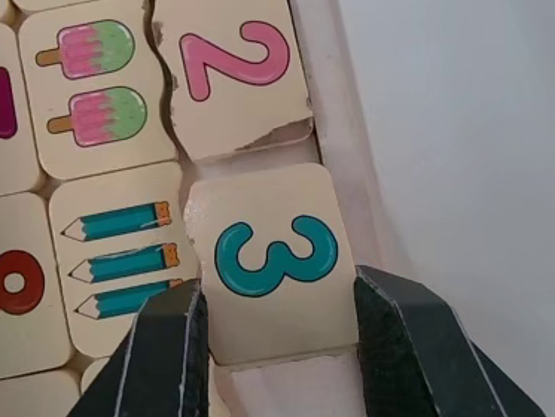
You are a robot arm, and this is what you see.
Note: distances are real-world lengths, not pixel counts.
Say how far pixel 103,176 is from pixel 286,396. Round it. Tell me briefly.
Approximately 6 centimetres.
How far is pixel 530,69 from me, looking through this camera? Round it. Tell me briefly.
12 centimetres or so.
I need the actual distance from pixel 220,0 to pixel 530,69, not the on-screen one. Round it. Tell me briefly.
The distance is about 6 centimetres.
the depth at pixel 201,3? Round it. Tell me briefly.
I'd say 12 centimetres.
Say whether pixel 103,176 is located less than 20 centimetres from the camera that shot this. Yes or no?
yes
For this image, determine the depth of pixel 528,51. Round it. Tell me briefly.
That's 13 centimetres.
